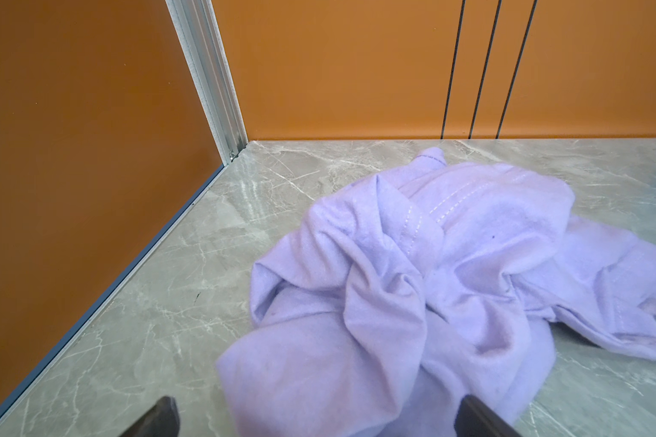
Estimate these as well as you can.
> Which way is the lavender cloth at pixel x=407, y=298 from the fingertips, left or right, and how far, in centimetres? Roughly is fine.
right by 4
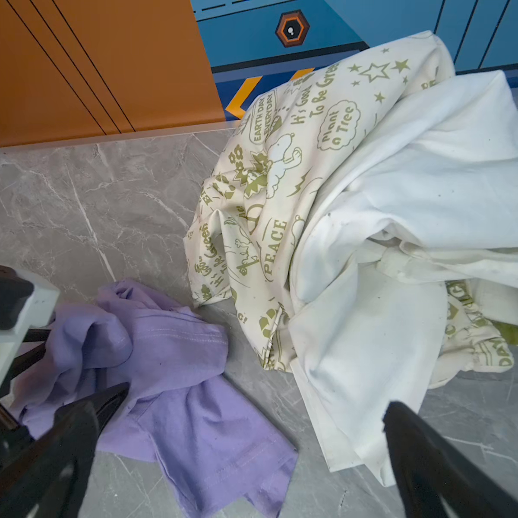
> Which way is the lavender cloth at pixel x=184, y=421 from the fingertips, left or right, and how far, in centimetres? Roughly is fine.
left by 5
